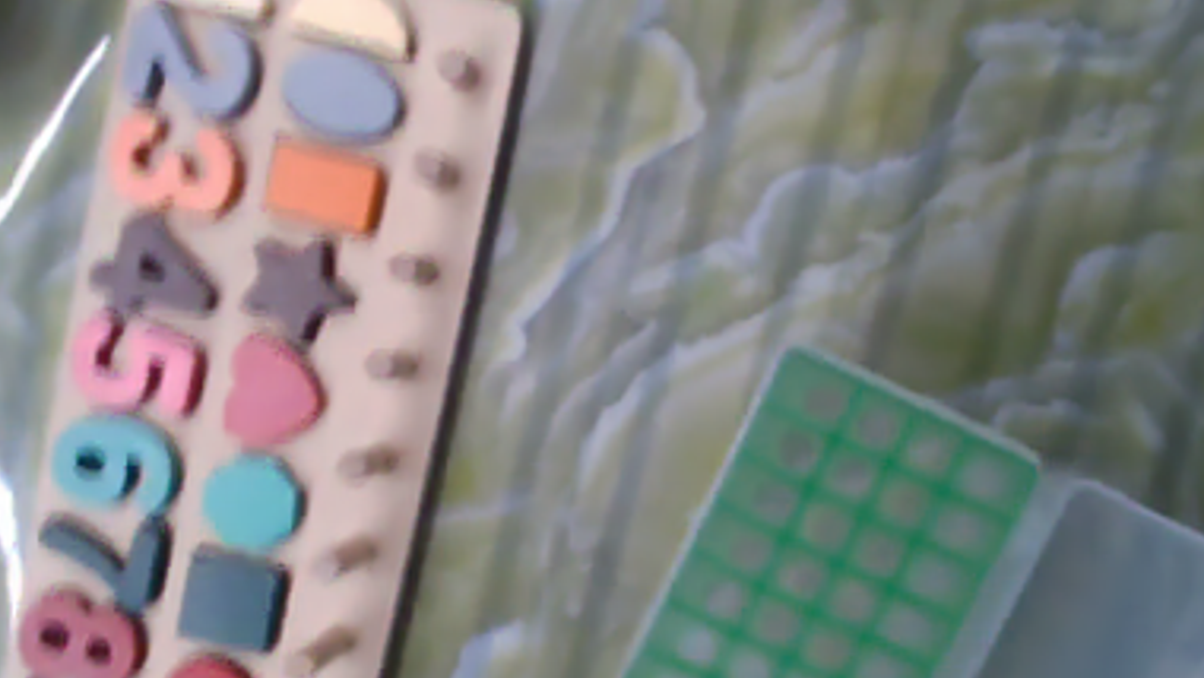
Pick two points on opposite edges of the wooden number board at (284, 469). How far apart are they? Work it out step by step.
True size ≈ 14.6 cm
Edges: (50, 427), (427, 495)
Size in pixels = √((427 − 50)² + (495 − 427)²) = 383 px
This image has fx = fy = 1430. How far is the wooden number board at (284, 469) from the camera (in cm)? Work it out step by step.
Depth = focal length × true size ÷ size in pixels = 1430 × 14.6 ÷ 383 = 54.5 cm
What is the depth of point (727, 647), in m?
0.433
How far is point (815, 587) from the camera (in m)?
0.430
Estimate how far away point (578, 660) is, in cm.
57.4
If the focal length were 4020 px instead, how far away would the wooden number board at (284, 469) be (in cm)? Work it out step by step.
Depth = focal length × true size ÷ size in pixels = 4020 × 14.6 ÷ 383 = 153.2 cm
